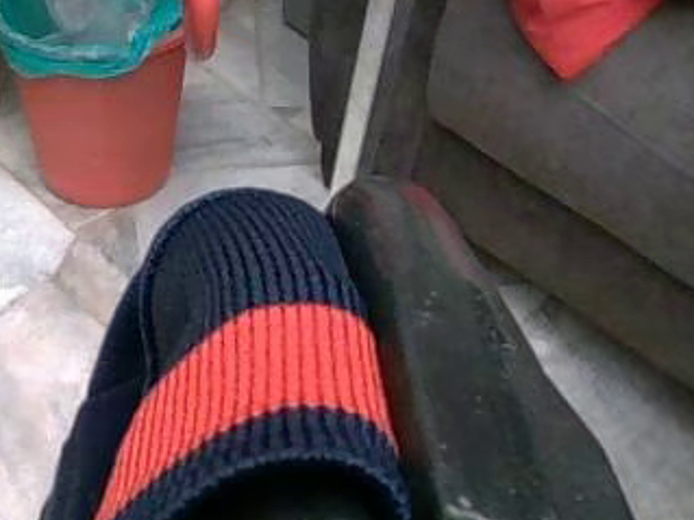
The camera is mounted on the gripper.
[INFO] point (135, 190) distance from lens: 46.2 inches
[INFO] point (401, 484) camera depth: 2.8 inches
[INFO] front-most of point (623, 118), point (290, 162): point (623, 118)
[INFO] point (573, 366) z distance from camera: 43.3 inches
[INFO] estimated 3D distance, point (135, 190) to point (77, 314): 8.6 inches
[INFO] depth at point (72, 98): 40.7 inches
